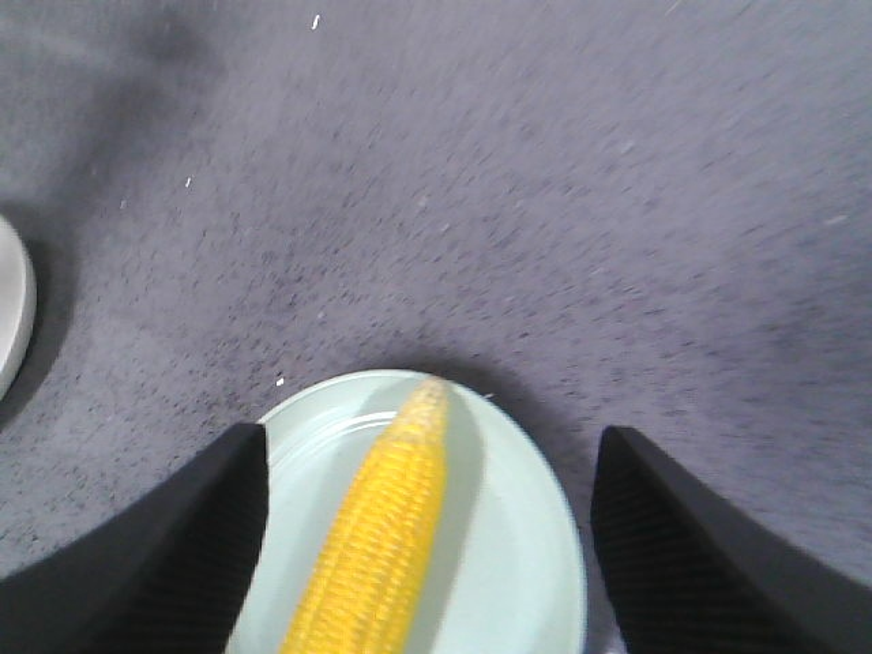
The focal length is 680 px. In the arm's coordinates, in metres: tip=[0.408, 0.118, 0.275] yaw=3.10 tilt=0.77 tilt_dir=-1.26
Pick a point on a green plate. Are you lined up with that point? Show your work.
Green plate: pixel (504, 592)
Where the gripper would land, going straight down: (564, 516)
Gap right in the image ≈ -0.030 m
Gap up in the image ≈ -0.032 m
Image right, in the arm's axes = (cos(yaw), sin(yaw)) = (cos(3.10), sin(3.10)) = (-0.999, 0.042)
Image up, in the arm's axes = (-sin(yaw), cos(yaw)) = (-0.042, -0.999)
Move = gap right × image right + gap up × image up = -0.030 × (-0.999, 0.042) + (-0.032) × (-0.042, -0.999) = (0.031, 0.031) m
Target = tip + move = (0.408, 0.118) + (0.031, 0.031) = (0.439, 0.149) m
Length of the move = √(0.031² + 0.031²) = 0.044 m
Lined up (within 0.02 m)? 0.044 ≥ 0.02, so no
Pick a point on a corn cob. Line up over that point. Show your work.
Corn cob: pixel (356, 609)
Where the gripper would land, going straight down: (564, 516)
Gap right in the image ≈ -0.081 m
Gap up in the image ≈ -0.038 m
Image right, in the arm's axes = (cos(yaw), sin(yaw)) = (cos(3.10), sin(3.10)) = (-0.999, 0.042)
Image up, in the arm's axes = (-sin(yaw), cos(yaw)) = (-0.042, -0.999)
Move = gap right × image right + gap up × image up = -0.081 × (-0.999, 0.042) + (-0.038) × (-0.042, -0.999) = (0.083, 0.035) m
Target = tip + move = (0.408, 0.118) + (0.083, 0.035) = (0.491, 0.153) m
Length of the move = √(0.083² + 0.035²) = 0.090 m
Lined up before the move (within 0.02 m)? 0.090 ≥ 0.02, so no
